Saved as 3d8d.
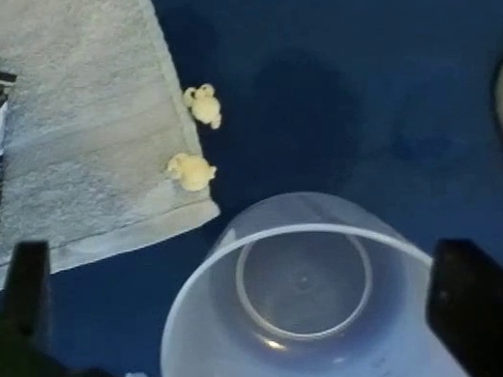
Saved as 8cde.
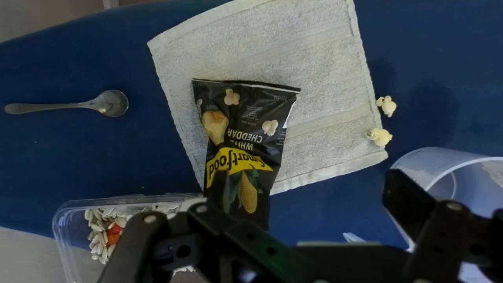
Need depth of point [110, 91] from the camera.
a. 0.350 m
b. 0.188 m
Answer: a
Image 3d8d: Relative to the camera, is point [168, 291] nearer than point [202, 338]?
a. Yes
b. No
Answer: b
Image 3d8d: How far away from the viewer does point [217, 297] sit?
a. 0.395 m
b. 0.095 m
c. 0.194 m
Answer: a
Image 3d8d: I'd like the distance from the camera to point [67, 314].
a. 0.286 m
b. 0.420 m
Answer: b
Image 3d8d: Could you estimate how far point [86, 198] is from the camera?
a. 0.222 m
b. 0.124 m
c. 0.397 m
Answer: c
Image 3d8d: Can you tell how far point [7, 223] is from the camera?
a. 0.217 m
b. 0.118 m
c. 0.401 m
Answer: c
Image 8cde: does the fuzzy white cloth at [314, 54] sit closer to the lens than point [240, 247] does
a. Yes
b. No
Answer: b
